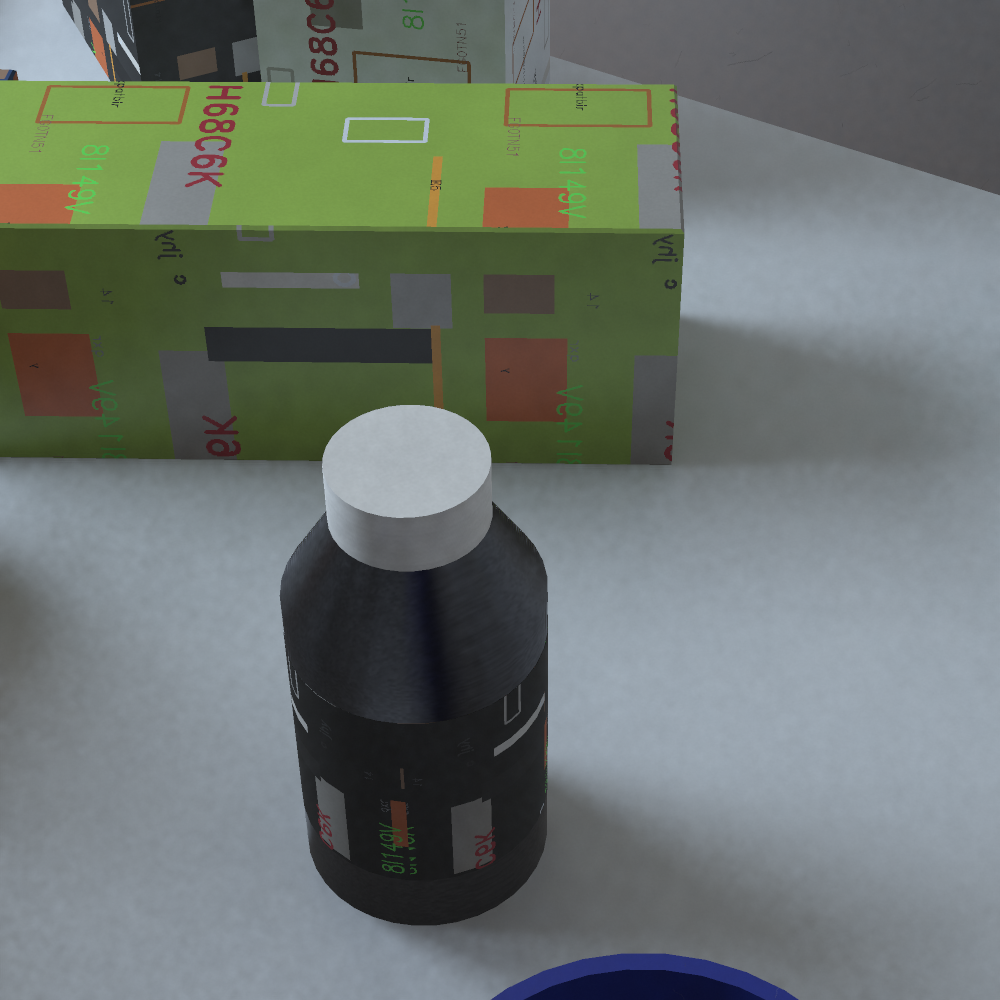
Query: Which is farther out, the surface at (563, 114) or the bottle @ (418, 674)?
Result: the surface at (563, 114)
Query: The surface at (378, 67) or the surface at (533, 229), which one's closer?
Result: the surface at (533, 229)
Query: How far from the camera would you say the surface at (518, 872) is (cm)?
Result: 43.6 cm
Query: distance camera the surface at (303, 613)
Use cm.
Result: 39.2 cm
